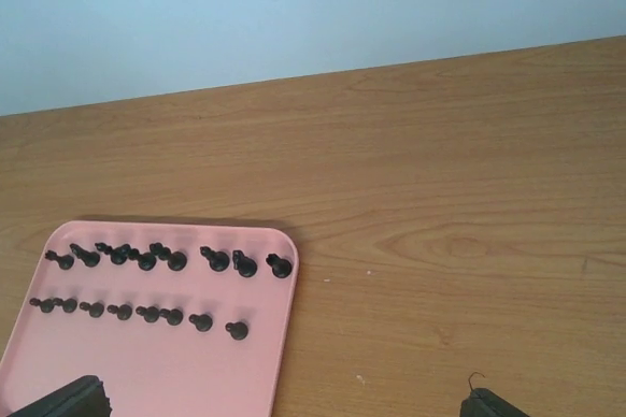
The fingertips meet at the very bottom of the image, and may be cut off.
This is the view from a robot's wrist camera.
**Question:** How far are the tips of the gripper jaws from the pink tray @ [191, 392], in centimetres?
**Answer:** 28.9

